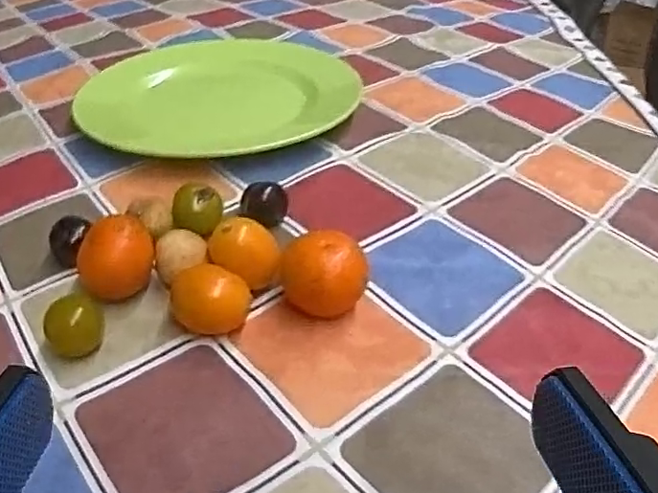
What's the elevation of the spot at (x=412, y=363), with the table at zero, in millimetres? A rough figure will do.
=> 0 millimetres
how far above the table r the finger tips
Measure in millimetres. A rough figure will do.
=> 89 millimetres
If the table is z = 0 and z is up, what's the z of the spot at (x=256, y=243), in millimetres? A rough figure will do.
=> 29 millimetres
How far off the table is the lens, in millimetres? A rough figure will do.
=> 190 millimetres
